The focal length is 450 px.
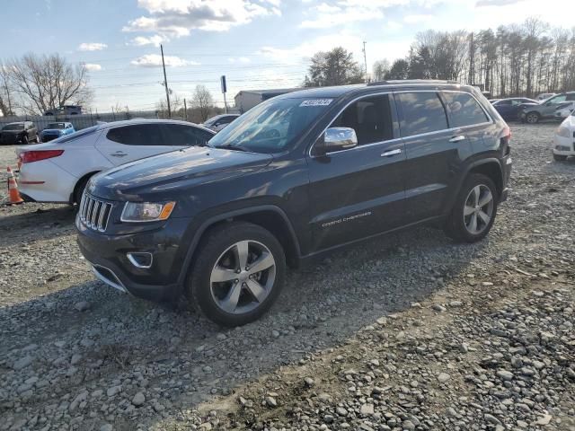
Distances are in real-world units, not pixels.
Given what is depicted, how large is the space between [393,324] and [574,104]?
26.8 metres

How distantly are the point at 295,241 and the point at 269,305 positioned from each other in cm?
57

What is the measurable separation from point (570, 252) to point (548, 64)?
7341 centimetres

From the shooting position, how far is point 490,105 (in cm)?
547

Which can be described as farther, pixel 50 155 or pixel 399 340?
pixel 50 155

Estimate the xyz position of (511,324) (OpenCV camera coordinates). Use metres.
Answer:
(1.72, 0.84, 3.42)

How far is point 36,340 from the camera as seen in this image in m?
3.55

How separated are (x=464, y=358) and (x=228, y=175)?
7.01 ft

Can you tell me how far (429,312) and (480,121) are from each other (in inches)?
105

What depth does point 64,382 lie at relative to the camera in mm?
3006

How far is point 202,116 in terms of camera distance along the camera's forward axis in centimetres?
5622

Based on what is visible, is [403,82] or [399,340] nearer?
[399,340]

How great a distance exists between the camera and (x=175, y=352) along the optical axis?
3.32m

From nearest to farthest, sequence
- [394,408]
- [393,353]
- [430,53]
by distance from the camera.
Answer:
[394,408] → [393,353] → [430,53]

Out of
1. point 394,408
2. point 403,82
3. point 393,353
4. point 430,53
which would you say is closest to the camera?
point 394,408

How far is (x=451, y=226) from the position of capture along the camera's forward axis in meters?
5.07

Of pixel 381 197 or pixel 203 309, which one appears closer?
pixel 203 309

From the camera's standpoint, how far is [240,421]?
2.56m

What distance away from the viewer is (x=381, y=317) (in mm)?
3668

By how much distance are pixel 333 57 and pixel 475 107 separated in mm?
62892

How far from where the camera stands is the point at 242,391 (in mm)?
2822

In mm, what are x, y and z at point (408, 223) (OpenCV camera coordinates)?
(1239, 78, 4582)

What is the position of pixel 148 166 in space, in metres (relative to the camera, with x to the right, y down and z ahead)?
(-1.16, -0.41, 3.74)
